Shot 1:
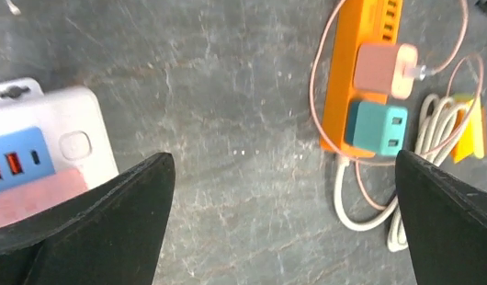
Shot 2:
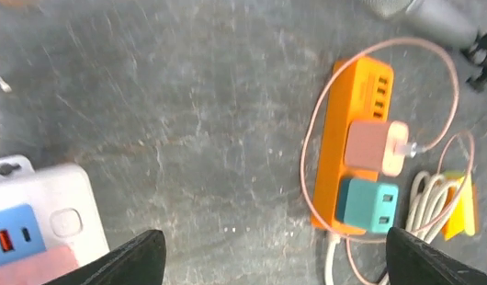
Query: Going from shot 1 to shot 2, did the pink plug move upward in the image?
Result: No
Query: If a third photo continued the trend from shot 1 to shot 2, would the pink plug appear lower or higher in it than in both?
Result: Lower
